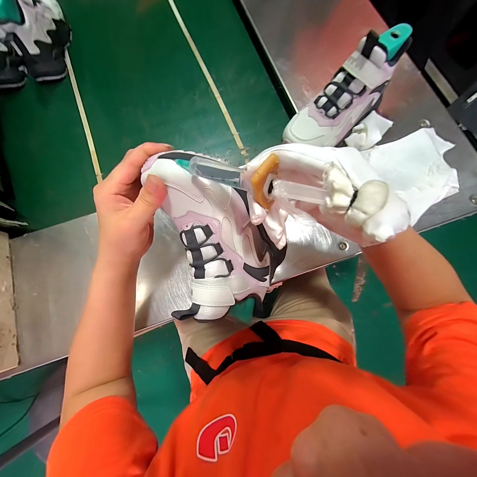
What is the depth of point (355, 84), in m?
0.305
